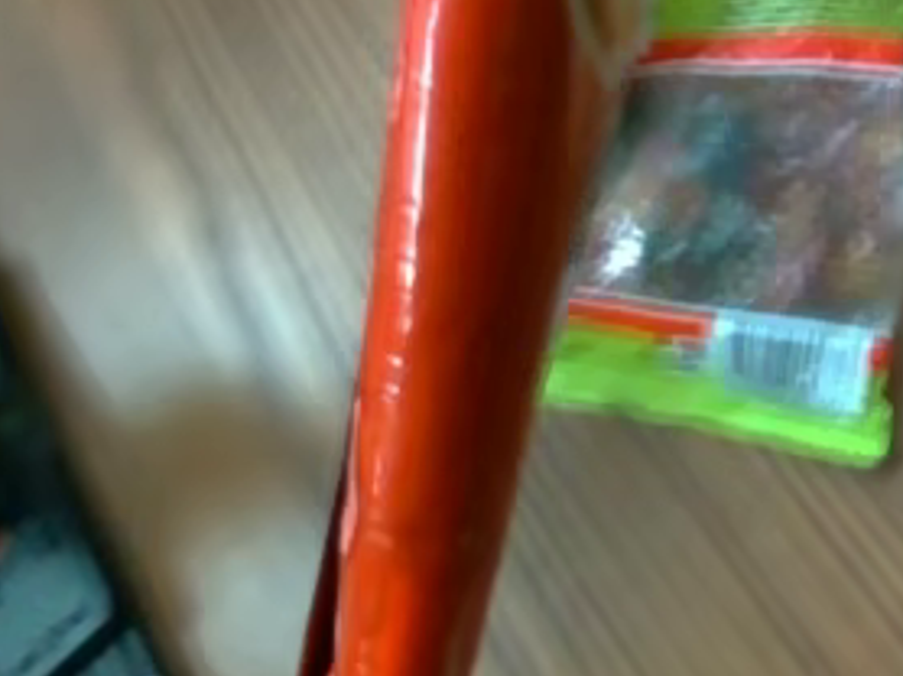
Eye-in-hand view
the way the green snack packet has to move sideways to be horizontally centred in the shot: left.
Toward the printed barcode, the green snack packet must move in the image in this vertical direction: down.
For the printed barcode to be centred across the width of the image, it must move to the left.
